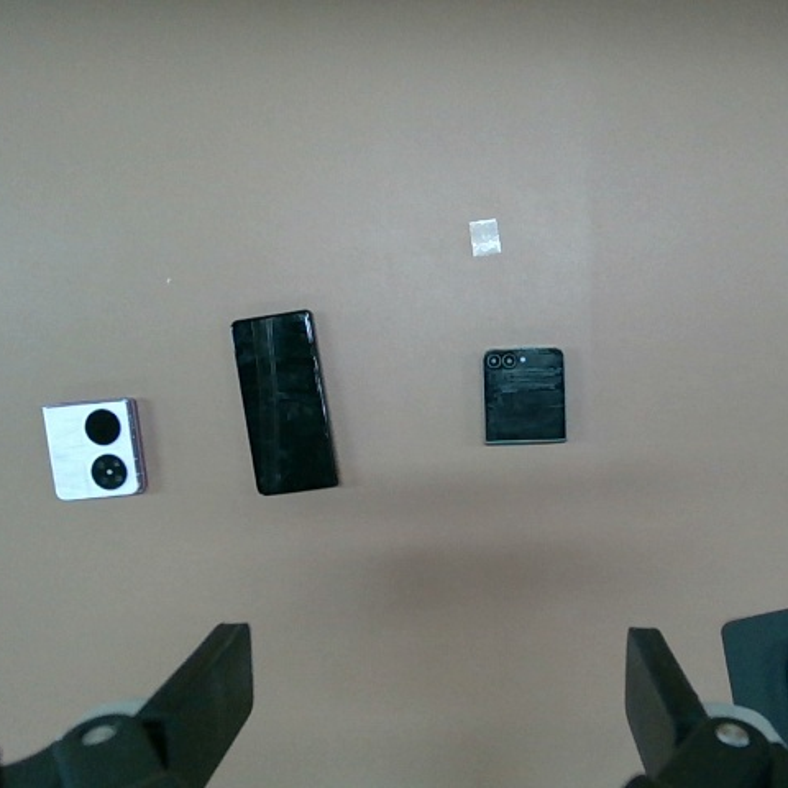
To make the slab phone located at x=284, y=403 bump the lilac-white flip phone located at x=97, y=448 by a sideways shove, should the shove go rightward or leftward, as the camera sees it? leftward
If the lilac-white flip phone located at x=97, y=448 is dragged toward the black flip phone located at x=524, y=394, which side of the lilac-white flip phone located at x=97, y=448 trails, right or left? left
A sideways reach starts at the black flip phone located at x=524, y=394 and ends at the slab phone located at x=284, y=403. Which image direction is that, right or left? left
